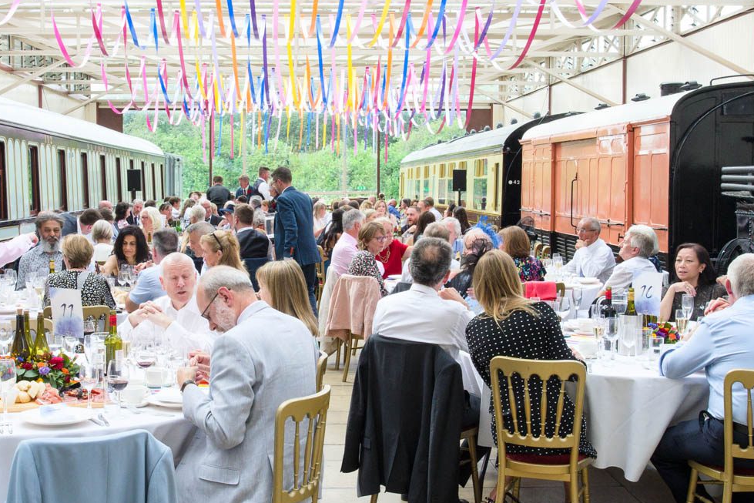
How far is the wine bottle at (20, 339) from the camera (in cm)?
447.3
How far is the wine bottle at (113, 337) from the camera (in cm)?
439.8
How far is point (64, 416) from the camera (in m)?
3.51
